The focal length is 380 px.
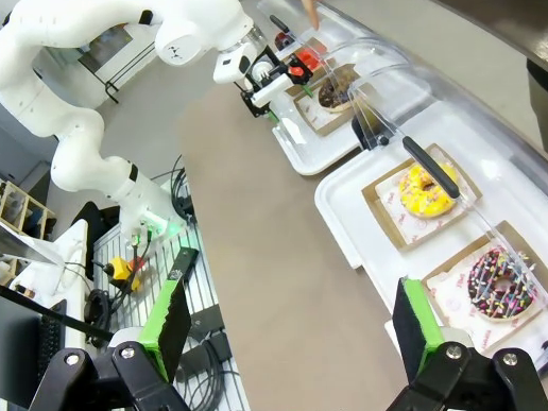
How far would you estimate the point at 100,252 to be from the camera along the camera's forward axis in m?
1.182

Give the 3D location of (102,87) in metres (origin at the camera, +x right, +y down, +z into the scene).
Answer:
(-2.111, -1.440, 4.261)

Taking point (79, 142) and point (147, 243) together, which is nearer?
point (79, 142)

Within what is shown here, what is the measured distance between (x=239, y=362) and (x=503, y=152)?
20.77 inches

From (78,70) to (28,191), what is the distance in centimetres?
175.6

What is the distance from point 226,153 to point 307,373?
0.548m

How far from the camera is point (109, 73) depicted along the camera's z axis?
4225 millimetres

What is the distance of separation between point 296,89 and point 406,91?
26.7 cm

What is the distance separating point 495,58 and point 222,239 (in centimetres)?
186.7

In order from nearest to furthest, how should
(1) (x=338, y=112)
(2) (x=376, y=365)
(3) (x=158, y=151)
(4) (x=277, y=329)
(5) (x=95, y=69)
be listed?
(2) (x=376, y=365)
(4) (x=277, y=329)
(1) (x=338, y=112)
(3) (x=158, y=151)
(5) (x=95, y=69)

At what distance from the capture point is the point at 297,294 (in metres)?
0.599

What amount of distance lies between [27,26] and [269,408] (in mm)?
813

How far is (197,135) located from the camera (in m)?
1.013

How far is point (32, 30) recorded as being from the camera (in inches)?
23.55

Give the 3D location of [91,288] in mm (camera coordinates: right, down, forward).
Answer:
(-569, 262, 1095)

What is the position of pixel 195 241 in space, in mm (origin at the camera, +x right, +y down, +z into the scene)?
(-207, 96, 1004)

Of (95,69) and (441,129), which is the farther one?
(95,69)

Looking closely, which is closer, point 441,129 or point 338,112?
point 441,129

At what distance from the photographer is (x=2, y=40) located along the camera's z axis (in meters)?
0.598

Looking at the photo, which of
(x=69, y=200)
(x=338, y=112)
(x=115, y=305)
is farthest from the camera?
(x=69, y=200)

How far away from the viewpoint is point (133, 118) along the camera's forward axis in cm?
364.3

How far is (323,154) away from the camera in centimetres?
71.5

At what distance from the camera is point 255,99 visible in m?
0.653
